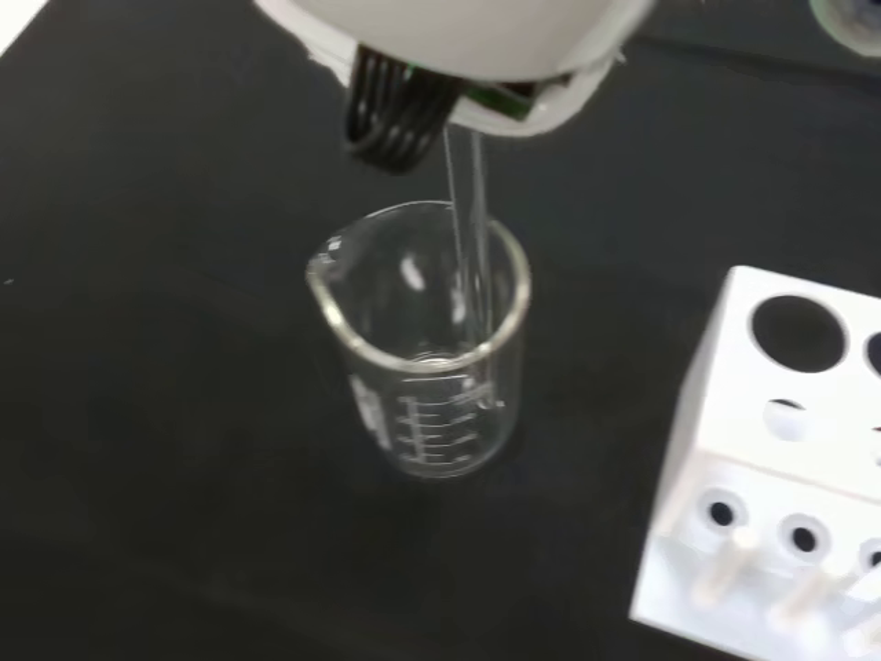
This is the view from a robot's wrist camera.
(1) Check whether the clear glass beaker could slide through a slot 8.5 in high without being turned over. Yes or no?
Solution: Yes.
